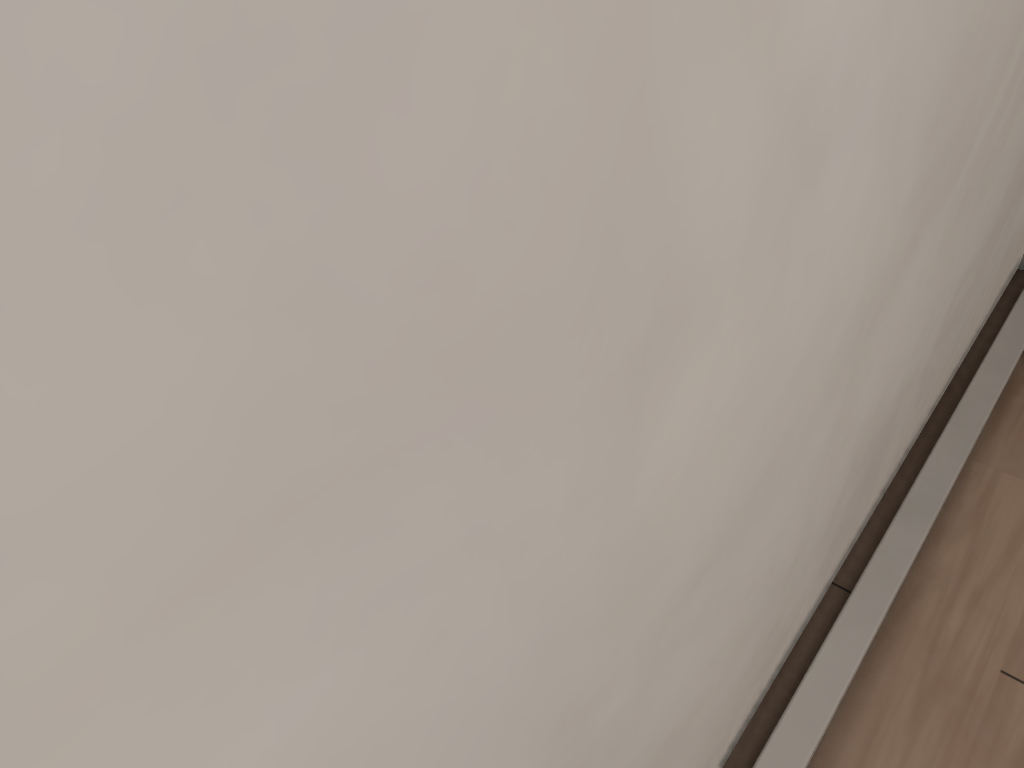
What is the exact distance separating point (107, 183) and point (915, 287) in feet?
2.912

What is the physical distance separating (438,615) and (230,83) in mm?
204

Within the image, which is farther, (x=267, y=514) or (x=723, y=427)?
(x=723, y=427)

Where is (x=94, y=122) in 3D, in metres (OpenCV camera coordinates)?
(-0.070, -0.044, 0.127)

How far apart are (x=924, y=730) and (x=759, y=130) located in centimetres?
118.7

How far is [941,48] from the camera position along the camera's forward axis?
53.7cm

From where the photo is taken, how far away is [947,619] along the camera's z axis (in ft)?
4.294

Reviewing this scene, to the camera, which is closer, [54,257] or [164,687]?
[54,257]

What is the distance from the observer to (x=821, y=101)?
0.391 meters

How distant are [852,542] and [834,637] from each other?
220 millimetres

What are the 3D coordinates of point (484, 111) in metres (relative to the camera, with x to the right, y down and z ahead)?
(-0.007, -0.072, 0.199)

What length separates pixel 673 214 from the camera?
0.309 m

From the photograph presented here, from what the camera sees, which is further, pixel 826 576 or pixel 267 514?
pixel 826 576

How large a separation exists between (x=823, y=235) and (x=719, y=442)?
150 millimetres

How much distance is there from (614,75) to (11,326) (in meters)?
0.184

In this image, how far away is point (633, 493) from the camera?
0.397m

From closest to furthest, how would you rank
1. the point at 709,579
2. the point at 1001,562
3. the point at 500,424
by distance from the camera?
the point at 500,424
the point at 709,579
the point at 1001,562

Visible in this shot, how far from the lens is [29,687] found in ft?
0.523

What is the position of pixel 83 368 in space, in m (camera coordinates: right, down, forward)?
(-0.081, -0.003, 0.142)

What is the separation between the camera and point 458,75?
187mm

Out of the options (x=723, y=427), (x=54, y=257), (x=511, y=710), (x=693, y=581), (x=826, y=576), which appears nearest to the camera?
(x=54, y=257)

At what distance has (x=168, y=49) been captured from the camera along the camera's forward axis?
0.132 metres

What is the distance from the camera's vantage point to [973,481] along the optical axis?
1519 mm
